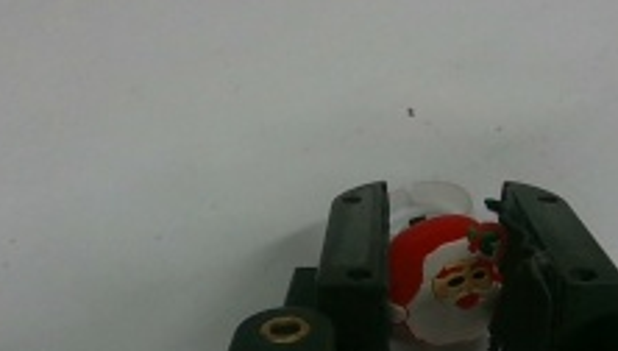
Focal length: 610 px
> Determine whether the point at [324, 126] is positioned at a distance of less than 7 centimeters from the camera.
nope
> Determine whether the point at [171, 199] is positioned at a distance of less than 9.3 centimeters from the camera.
nope
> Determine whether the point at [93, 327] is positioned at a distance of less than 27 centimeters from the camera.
yep
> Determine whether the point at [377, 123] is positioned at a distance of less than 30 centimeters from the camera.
yep
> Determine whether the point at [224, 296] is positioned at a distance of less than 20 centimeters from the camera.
yep
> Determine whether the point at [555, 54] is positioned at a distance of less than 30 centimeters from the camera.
yep
